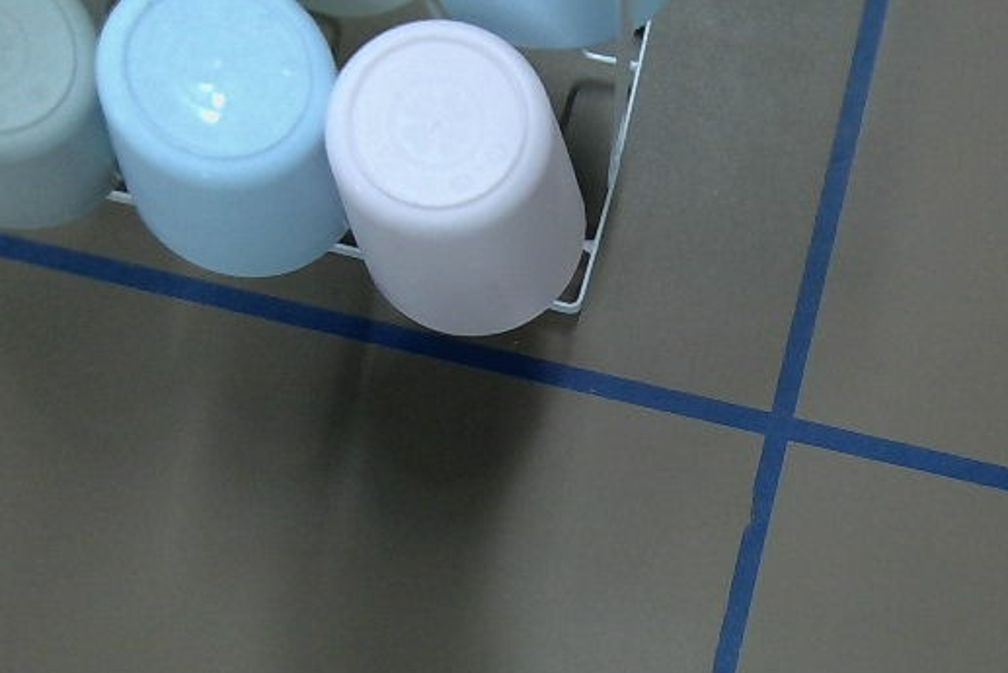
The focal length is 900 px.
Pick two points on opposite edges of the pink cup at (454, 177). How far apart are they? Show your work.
True span: about 9.9 cm
Opposite edges: (400, 25), (509, 330)
Span in pixels = sqrt((509 - 400)^2 + (330 - 25)^2) = 324 px
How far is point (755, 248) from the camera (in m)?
0.387
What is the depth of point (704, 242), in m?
0.387
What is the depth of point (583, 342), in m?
0.384
